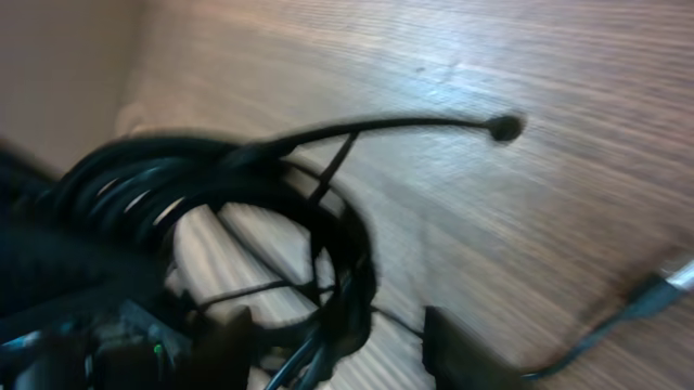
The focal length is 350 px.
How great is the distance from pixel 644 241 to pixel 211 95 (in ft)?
1.39

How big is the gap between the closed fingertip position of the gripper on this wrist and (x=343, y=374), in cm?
17.6

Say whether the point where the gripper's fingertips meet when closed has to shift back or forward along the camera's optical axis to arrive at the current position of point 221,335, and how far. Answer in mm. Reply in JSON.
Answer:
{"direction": "back", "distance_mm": 21}

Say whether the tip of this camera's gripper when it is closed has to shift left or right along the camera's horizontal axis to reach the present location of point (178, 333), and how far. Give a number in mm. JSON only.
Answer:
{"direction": "left", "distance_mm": 56}

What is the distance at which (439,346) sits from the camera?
8.4 cm

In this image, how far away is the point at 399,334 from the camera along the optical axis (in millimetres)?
217

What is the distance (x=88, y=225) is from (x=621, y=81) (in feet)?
0.68

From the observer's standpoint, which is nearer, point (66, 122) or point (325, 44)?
point (325, 44)

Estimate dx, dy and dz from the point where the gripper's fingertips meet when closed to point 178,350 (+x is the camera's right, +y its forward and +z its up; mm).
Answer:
(-57, 26, -19)

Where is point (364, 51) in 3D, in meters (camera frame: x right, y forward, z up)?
(0.016, 0.256, 0.104)

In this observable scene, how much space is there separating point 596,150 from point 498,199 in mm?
48

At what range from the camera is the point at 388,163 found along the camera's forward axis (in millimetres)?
234

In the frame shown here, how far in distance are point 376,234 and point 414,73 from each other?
0.354 feet

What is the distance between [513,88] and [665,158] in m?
0.07

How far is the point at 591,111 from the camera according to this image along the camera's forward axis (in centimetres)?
15.7

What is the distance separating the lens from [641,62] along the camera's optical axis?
0.15m

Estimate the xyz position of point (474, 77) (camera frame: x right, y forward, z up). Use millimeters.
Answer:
(74, 197, 66)

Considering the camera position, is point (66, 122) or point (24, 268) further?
point (66, 122)

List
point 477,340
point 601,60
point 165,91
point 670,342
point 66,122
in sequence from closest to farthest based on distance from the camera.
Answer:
1. point 670,342
2. point 601,60
3. point 477,340
4. point 165,91
5. point 66,122

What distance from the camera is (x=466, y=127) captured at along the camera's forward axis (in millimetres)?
198

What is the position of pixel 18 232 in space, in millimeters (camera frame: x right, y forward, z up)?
(-80, 85, -9)

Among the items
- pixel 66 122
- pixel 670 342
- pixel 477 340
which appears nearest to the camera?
pixel 670 342

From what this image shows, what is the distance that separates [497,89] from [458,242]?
8.5cm

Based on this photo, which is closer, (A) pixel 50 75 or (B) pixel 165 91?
(B) pixel 165 91

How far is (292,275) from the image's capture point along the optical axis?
29.2 centimetres

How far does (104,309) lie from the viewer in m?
0.10

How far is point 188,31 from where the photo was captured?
1.635 feet
